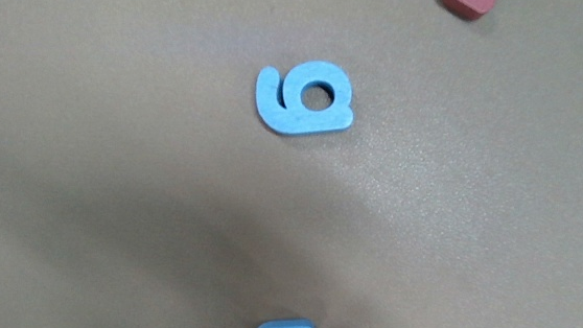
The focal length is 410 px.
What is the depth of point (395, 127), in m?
0.146
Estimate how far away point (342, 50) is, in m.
0.142
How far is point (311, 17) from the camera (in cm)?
14.1
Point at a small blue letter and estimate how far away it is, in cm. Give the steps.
Location: (282, 110)
Endpoints: (257, 103), (351, 93)
Span in the image = √((351 − 257)² + (103 − 93)²) = 95 px
Real span ≈ 3.2 cm
Distance = focal length × real span ÷ span in the image = 410 × 3.2 ÷ 95 = 13.8 cm
